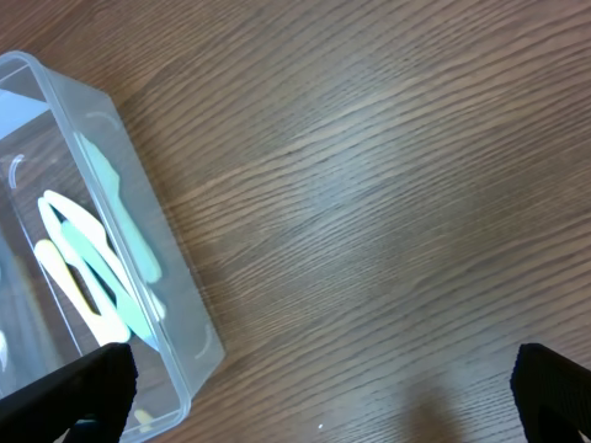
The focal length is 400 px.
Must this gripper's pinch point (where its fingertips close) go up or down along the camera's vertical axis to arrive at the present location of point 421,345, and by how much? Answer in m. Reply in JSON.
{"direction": "down", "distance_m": 0.078}

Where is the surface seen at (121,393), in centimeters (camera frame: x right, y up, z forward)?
(-4.0, -3.9, 9.3)

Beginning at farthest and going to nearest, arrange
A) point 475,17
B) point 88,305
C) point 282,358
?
point 88,305, point 282,358, point 475,17

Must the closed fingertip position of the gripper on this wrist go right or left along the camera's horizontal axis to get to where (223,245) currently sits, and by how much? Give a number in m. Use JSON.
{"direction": "left", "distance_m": 0.074}

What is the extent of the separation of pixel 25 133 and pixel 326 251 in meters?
0.33

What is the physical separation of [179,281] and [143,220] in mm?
69

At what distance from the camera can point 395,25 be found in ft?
1.10

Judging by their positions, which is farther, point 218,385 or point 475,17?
point 218,385

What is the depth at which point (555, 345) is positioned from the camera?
327 millimetres

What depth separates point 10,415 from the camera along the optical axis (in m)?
0.06

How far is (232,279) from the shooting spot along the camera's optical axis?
0.40 meters

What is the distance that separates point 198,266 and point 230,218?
6.0 cm

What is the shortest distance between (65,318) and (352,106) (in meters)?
0.38

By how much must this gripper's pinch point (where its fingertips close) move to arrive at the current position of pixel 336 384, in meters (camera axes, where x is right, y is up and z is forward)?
(0.035, -0.121, 0.284)

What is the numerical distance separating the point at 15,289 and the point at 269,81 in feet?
1.19

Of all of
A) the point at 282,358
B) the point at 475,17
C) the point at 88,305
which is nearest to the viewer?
the point at 475,17

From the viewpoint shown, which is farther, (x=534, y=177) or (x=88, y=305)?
(x=88, y=305)

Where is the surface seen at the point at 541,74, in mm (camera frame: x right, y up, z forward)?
(200, 120, 311)

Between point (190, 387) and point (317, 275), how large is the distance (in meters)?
0.14

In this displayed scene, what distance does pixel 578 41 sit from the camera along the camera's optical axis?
302 mm

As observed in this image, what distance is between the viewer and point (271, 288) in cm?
38.6

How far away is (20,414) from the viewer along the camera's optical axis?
6.5 cm

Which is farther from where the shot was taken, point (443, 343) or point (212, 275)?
point (212, 275)

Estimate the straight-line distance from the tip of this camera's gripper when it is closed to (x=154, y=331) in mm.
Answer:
246

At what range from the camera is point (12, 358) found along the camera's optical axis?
1.539ft

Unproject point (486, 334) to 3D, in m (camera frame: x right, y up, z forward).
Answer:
(0.168, -0.099, 0.340)

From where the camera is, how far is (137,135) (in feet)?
1.33
